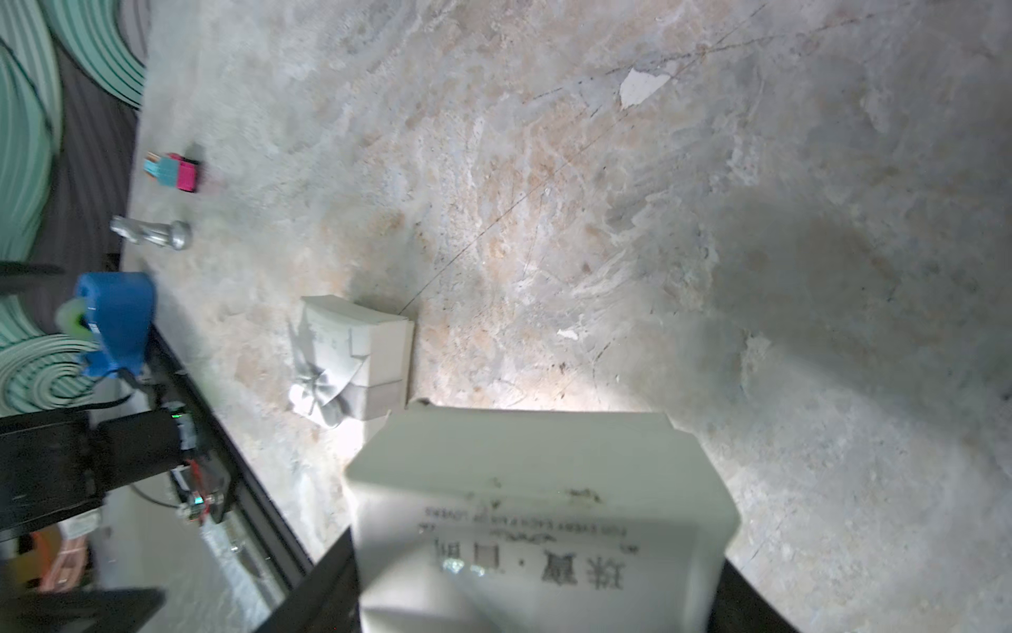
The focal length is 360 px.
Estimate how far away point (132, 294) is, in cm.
40.7
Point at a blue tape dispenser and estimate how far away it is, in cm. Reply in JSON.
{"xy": [116, 324], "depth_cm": 39.6}
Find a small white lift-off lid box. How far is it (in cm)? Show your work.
Pixel: (536, 467)
Endpoints: (351, 518), (740, 518)
Apparent span = 740 − 351 = 389 px
Actual span ≈ 7.0 cm
Distance = focal length × actual span ÷ apparent span = 360 × 7.0 ÷ 389 = 6.5 cm
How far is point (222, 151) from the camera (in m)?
0.341
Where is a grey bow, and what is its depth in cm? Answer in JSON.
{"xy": [319, 389], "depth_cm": 21.5}
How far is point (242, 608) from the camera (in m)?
0.356
